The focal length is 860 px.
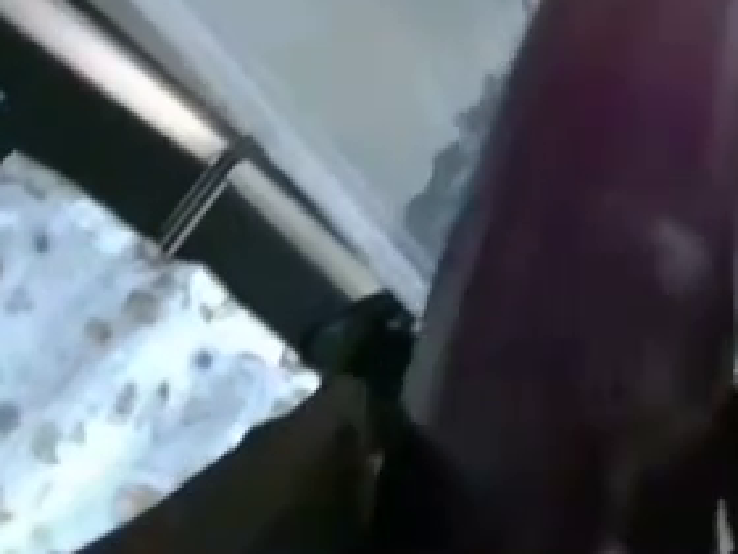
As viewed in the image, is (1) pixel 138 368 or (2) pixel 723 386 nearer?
(2) pixel 723 386

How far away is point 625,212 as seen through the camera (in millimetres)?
82

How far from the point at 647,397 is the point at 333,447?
31 millimetres

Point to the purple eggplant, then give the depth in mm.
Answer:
(604, 291), 82 mm

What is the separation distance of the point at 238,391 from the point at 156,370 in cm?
17.7

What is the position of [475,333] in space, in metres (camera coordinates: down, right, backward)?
(0.006, 0.011, -0.086)

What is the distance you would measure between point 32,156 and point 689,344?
1.75m

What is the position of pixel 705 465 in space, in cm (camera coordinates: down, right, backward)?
(1.9, 3.4, -8.3)

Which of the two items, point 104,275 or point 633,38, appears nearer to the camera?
point 633,38

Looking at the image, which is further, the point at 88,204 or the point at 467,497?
the point at 88,204

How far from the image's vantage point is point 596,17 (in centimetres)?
8.5

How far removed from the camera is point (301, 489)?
0.08m

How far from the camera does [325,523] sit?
8.3 cm

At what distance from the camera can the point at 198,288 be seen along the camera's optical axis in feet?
6.00

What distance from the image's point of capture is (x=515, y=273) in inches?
3.33

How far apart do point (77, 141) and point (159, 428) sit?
592 millimetres

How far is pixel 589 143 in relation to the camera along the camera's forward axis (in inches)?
3.28

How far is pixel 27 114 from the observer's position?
5.538ft
